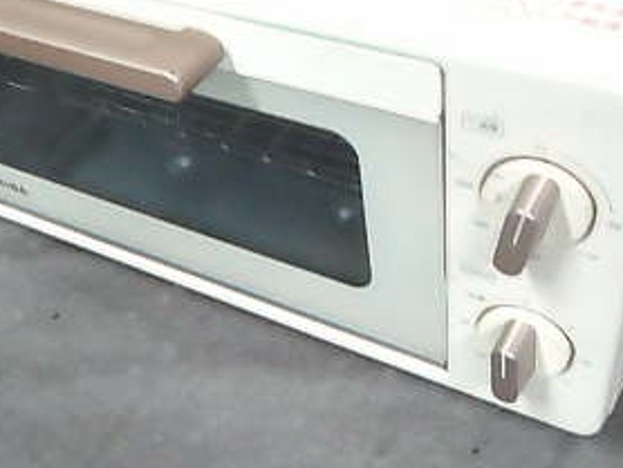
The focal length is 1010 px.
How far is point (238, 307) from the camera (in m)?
0.495
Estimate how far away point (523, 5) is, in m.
0.299
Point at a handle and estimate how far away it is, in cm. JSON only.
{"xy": [149, 59], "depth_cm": 34.2}
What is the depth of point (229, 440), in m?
0.474
